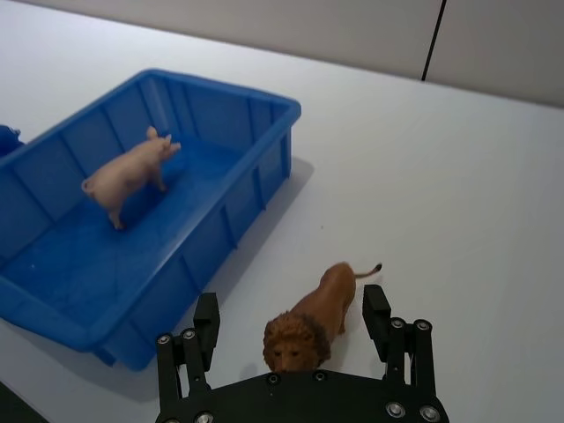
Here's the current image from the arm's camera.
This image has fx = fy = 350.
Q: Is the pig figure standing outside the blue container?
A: No, the pig is inside the blue container.
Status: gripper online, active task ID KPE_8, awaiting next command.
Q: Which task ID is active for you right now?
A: KPE_8
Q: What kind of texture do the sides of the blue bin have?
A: Vertical ribs
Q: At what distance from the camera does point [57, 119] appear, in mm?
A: 438
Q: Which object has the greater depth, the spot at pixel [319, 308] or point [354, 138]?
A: point [354, 138]
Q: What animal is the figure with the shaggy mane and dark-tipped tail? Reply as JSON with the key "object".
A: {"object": "lion"}
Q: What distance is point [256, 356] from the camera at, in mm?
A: 224
